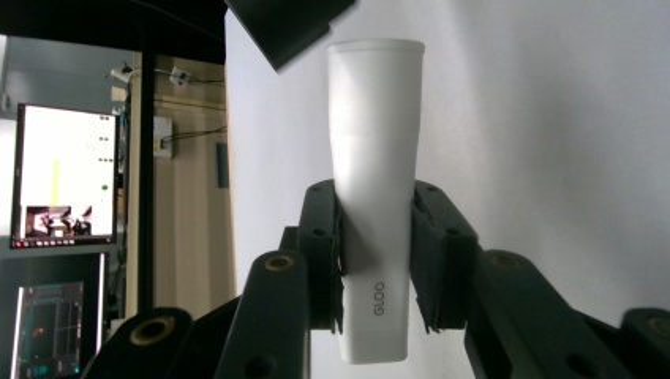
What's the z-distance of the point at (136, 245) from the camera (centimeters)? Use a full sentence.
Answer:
The distance between the lens and the point at (136, 245) is 118.6 cm.
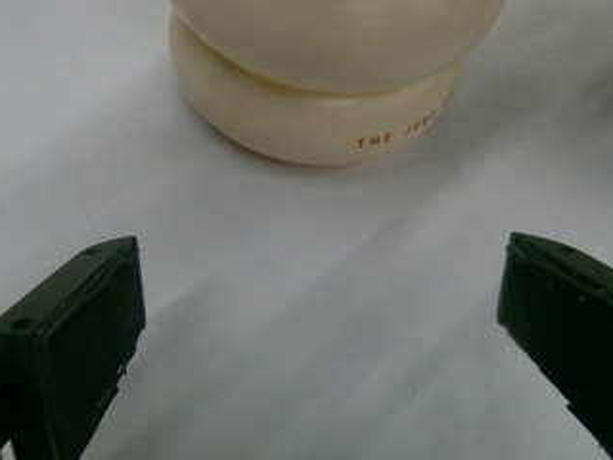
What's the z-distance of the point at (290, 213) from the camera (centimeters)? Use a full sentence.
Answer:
The distance between the lens and the point at (290, 213) is 13.9 cm.
